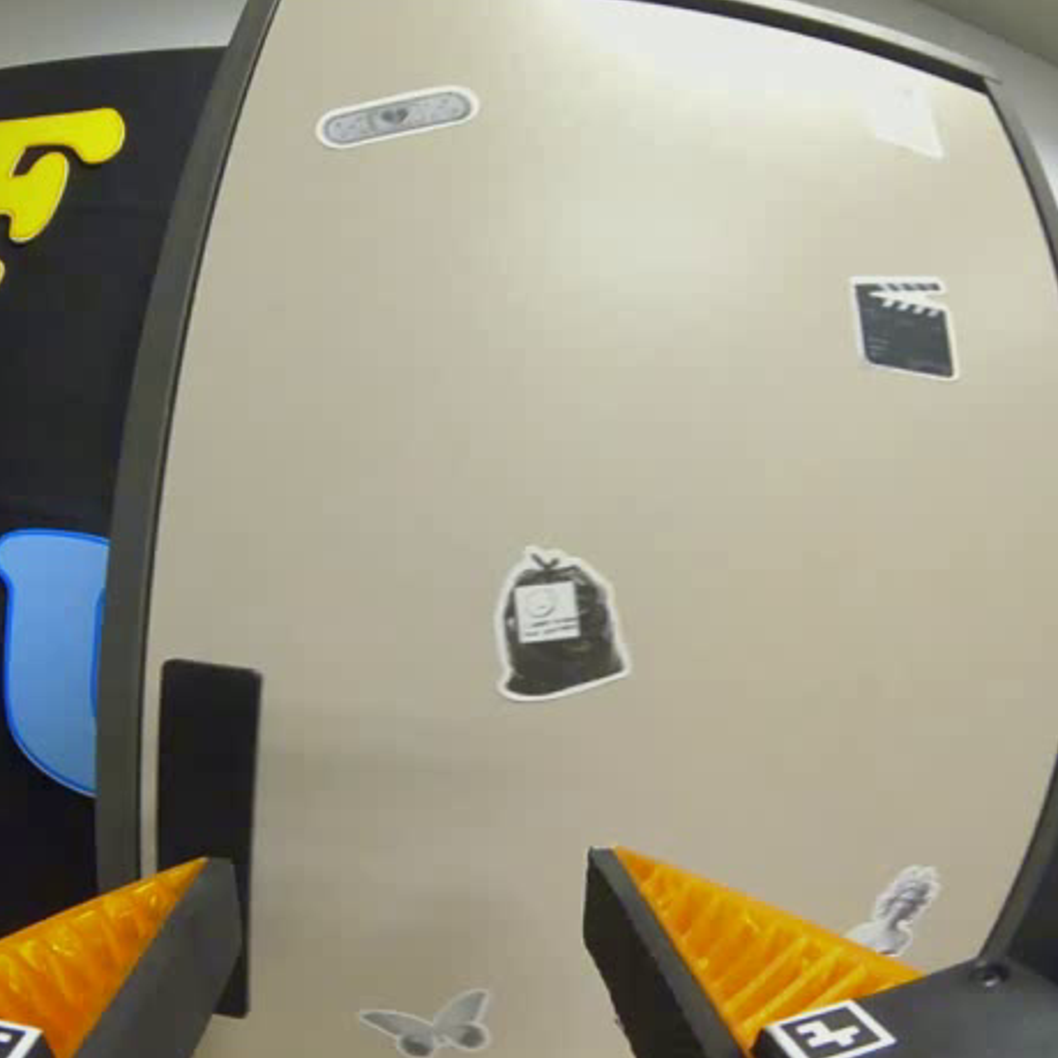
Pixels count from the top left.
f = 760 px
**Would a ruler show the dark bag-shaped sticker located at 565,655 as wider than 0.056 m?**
no

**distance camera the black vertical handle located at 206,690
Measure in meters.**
0.234 m

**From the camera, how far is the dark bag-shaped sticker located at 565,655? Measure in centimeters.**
23.0 cm

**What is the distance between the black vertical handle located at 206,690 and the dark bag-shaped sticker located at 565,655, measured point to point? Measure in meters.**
0.115 m

